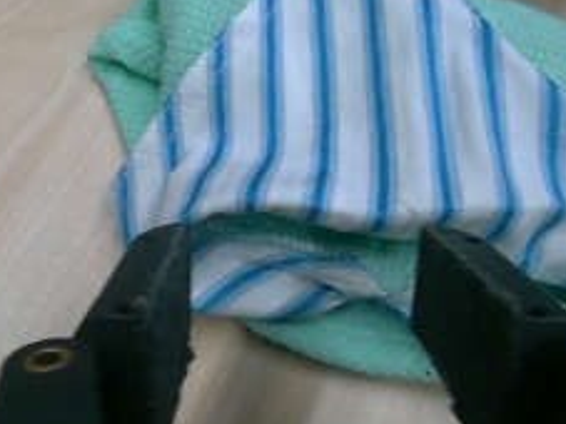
Seen from the camera, the point at [150, 81] lies at a depth of 16.3 cm.
The point at [258, 283] lies at roughly 13.1 cm from the camera.
The range from the camera to the point at [337, 387] is 13.6 cm.
The picture puts the point at [375, 175] at a depth of 12.5 cm.
The point at [213, 240] is at a depth of 13.4 cm.
